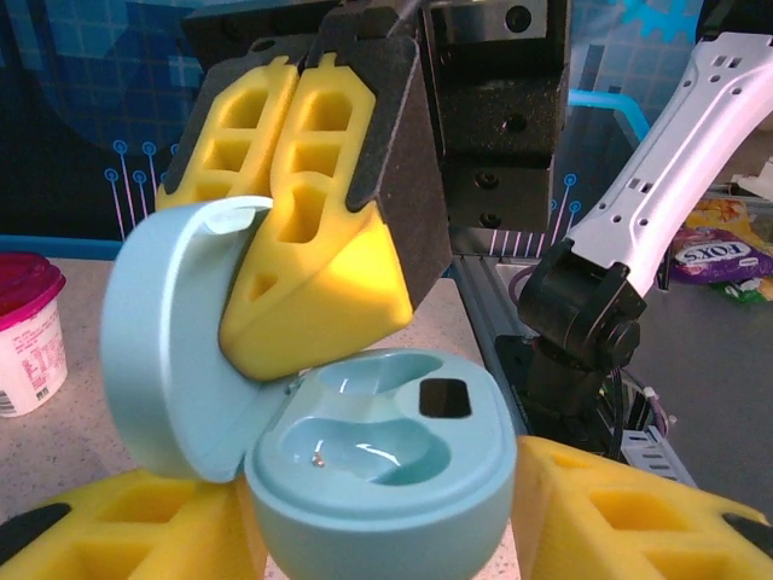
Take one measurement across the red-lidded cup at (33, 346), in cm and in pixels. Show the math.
Actual span ≈ 12.7 cm
Edge pixels: (33, 254), (33, 410)
Span in pixels = 410 - 254 = 156 px
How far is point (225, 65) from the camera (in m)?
0.109
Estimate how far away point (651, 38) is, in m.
0.572
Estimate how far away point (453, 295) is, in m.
0.600
